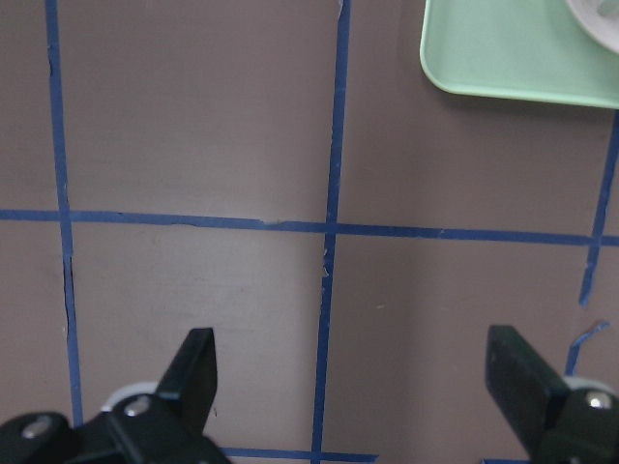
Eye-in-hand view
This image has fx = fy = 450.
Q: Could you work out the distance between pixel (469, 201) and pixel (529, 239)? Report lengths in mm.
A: 66 mm
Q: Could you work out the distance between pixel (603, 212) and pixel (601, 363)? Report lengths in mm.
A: 148 mm
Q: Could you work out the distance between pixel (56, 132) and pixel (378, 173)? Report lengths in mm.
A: 280 mm
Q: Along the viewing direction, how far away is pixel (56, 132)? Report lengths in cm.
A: 38.9 cm
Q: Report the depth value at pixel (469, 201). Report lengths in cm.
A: 39.9 cm
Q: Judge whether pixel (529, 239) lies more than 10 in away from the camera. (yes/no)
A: yes
